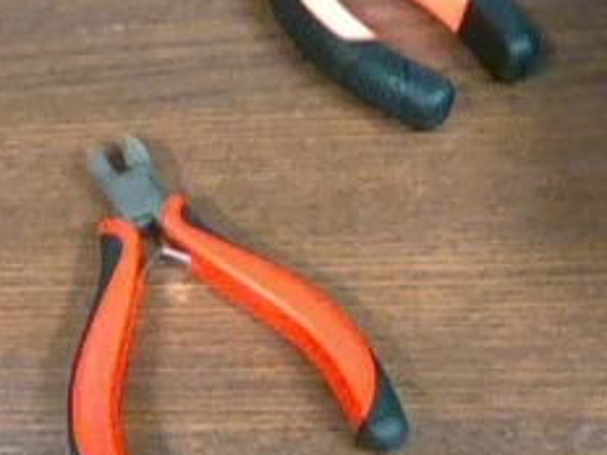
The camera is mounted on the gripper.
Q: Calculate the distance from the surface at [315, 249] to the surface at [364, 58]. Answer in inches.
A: around 2.2in
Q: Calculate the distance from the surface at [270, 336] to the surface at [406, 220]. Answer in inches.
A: around 2.0in
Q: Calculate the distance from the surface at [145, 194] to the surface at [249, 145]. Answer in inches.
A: around 1.5in
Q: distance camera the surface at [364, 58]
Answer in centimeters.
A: around 24.3cm
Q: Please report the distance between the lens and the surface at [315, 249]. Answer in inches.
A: around 8.9in
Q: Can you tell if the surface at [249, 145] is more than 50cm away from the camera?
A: no
